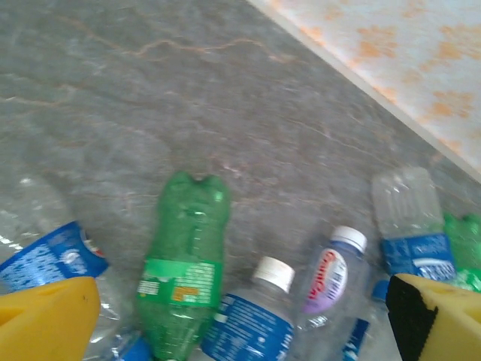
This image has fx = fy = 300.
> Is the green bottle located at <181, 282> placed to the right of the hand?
No.
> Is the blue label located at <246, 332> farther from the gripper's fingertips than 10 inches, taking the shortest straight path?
No.
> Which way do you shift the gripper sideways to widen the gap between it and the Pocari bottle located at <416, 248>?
Left.
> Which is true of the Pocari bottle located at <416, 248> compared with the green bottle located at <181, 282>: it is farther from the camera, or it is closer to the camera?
Farther.
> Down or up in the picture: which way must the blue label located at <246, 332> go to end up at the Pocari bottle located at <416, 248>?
Up.
